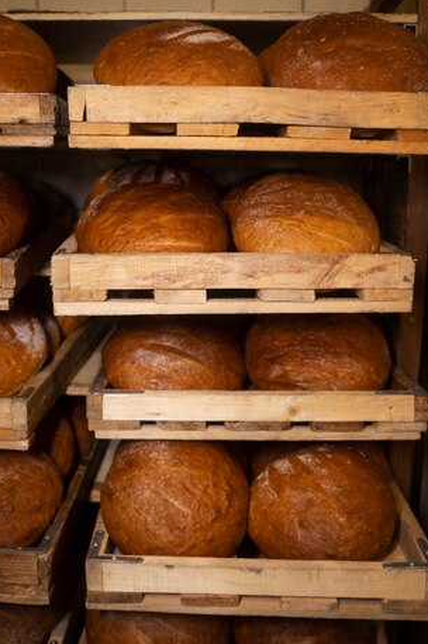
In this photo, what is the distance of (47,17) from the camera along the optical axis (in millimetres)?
2209

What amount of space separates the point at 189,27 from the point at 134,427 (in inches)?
44.9

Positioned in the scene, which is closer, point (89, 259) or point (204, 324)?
point (89, 259)

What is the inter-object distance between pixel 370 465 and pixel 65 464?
3.46 feet

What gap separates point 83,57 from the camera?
2.79 metres

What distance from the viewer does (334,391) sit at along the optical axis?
2037 mm

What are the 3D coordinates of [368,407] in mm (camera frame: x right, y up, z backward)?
(431, -241, -2021)

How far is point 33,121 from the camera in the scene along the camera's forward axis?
77.6 inches

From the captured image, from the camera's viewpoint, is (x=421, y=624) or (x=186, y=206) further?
(x=421, y=624)

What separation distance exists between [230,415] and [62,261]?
0.62 m

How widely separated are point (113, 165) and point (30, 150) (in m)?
0.36

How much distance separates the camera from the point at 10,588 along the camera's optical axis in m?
2.09

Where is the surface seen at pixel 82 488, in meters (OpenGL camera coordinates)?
(-0.46, -0.58, -2.50)

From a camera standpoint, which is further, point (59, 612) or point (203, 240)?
point (59, 612)

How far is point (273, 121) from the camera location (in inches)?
74.0

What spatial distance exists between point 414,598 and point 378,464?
0.40 m

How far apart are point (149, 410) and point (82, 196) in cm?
141

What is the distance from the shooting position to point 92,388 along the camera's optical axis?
7.00 feet

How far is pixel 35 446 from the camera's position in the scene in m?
2.42

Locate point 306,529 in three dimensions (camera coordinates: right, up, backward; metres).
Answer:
(0.26, -0.59, -2.05)

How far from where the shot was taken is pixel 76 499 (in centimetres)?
241
